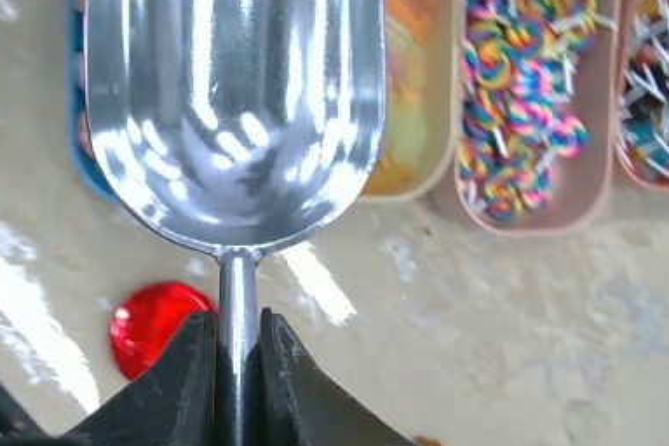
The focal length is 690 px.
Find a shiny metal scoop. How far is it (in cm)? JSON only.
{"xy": [237, 98], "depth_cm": 12.9}
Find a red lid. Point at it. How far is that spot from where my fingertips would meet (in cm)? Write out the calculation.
Where the fingertips would meet: pixel (239, 323), depth ≈ 14.9 cm
Red lid: pixel (145, 324), depth ≈ 38.4 cm
Ahead = object depth − fingertip depth = 38.4 − 14.9 = 23.5 cm
Right of the fingertips ≈ -5.4 cm
Down from the fingertips ≈ 2.9 cm
Total distance = √(ahead² + right² + down²) = √(23.5² + (-5.4)² + 2.9²) = 24.3 cm
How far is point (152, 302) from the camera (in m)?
0.383
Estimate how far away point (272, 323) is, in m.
0.134
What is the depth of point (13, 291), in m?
0.370
